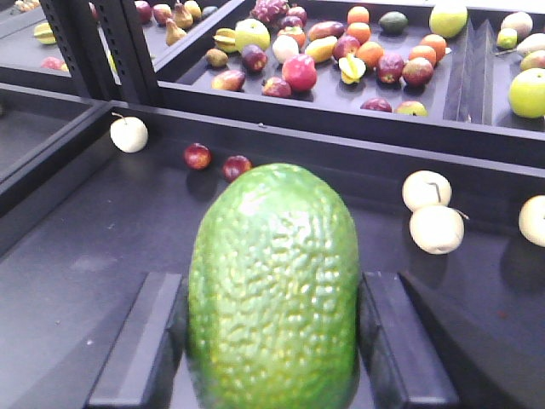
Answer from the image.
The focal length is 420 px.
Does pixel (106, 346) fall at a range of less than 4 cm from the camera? No.
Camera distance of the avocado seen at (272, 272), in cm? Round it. About 11 cm.
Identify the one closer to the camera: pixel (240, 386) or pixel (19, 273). Pixel (240, 386).
